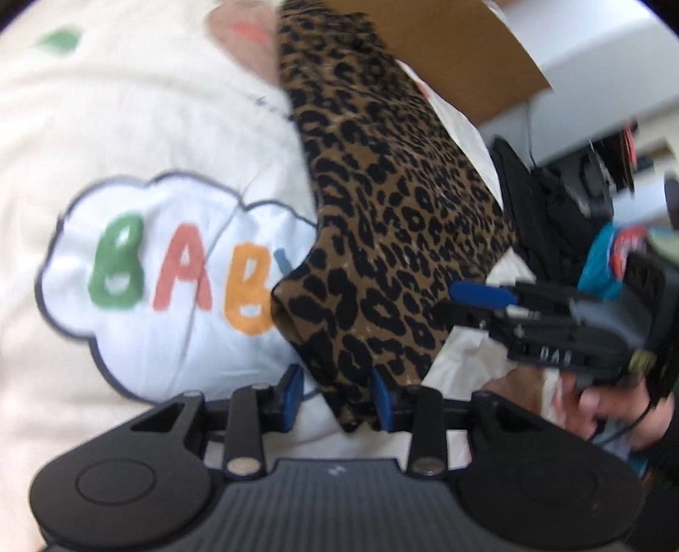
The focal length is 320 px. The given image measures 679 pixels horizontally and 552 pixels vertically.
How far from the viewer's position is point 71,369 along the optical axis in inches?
3.40

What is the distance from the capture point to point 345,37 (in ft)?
0.77

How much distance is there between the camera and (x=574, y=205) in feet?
1.76

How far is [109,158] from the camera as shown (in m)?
0.12

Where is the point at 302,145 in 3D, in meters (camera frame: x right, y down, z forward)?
(-0.022, -0.104, 0.199)

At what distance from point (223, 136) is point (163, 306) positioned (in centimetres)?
11.1

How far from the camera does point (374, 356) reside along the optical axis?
0.16m

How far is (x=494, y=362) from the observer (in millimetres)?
275

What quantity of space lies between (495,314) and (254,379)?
148mm

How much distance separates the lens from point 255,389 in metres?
0.10

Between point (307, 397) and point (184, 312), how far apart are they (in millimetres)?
70

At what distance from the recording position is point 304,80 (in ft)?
0.64

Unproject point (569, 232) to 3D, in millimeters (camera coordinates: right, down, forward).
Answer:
(503, -137, 531)

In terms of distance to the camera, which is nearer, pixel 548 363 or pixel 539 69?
pixel 548 363

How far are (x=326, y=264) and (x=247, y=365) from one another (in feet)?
0.20

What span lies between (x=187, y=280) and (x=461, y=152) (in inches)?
14.13

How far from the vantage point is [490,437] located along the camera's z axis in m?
0.07

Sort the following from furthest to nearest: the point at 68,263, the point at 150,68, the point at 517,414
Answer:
the point at 150,68 → the point at 68,263 → the point at 517,414

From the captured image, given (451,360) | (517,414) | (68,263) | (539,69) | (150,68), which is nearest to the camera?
(517,414)

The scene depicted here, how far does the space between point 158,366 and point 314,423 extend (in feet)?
0.26

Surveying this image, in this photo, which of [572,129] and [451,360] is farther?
[572,129]

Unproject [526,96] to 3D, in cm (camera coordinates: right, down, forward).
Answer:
(33.0, -34.4, 38.6)
